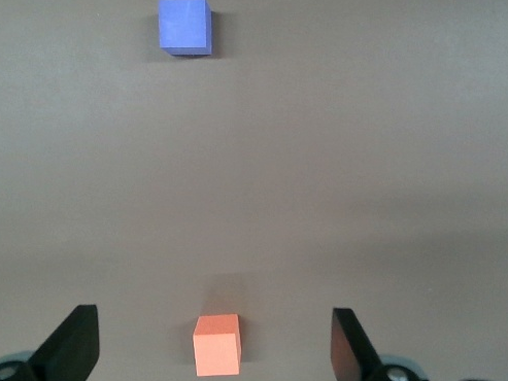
the orange block at (218, 344) z distance from camera - 564 mm
measured fingertip distance to the purple block at (187, 26) - 420 mm
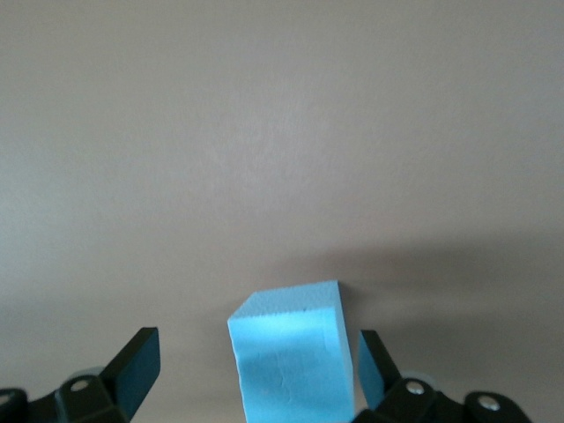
the blue block at (291, 357) z distance from camera - 167 mm
